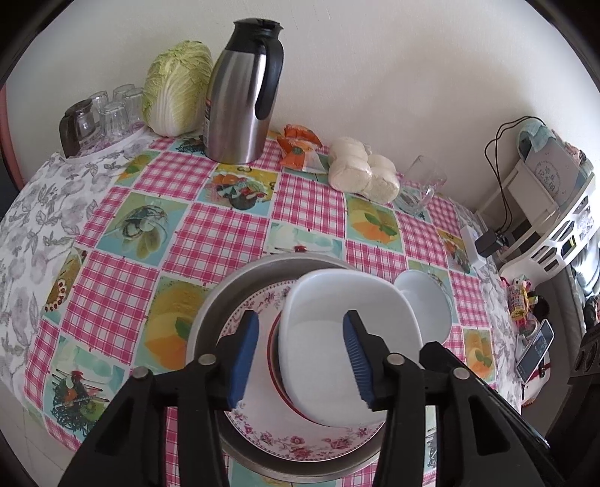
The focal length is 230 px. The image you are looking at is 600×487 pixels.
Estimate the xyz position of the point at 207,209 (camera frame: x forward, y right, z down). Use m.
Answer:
(0.319, -0.136, -0.071)

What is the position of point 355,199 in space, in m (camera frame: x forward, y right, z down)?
(0.426, 0.108, -0.112)

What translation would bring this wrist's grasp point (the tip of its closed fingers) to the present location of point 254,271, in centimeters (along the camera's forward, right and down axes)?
(9.7, -4.5, -2.0)

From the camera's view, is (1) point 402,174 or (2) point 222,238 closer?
(2) point 222,238

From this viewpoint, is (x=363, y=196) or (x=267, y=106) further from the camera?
(x=363, y=196)

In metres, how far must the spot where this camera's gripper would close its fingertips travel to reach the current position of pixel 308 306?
0.043

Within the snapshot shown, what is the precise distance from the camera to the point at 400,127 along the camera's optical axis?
1.599ft

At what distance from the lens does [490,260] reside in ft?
1.654

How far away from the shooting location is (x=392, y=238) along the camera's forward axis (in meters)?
0.396

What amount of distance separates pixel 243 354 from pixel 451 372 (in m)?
0.083

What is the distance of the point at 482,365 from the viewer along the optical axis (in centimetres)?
30.0

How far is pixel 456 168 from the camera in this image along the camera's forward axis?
550 mm

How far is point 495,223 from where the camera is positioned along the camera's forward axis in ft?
2.164

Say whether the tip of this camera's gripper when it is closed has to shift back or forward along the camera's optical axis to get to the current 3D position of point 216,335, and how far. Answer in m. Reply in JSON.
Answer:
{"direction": "forward", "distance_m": 0.053}

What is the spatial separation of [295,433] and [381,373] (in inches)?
5.97

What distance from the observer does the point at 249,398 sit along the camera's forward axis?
0.573 ft

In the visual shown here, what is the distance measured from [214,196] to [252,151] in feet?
0.423

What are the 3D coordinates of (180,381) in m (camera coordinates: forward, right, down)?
(0.067, -0.043, 0.045)

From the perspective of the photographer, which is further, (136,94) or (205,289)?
(136,94)

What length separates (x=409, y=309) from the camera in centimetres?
16.4

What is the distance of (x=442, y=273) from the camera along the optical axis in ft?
1.291

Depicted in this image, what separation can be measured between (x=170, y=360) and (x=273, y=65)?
1.249ft

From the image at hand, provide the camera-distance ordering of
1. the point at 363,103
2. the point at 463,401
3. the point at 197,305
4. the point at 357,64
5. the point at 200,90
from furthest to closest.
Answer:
the point at 363,103 > the point at 357,64 > the point at 200,90 > the point at 197,305 > the point at 463,401

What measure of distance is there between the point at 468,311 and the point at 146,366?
1.744 ft

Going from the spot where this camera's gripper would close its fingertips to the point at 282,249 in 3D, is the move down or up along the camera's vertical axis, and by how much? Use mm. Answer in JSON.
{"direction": "up", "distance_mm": 46}

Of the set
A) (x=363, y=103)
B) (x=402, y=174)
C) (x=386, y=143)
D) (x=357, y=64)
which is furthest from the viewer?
(x=402, y=174)

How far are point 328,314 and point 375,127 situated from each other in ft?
1.713
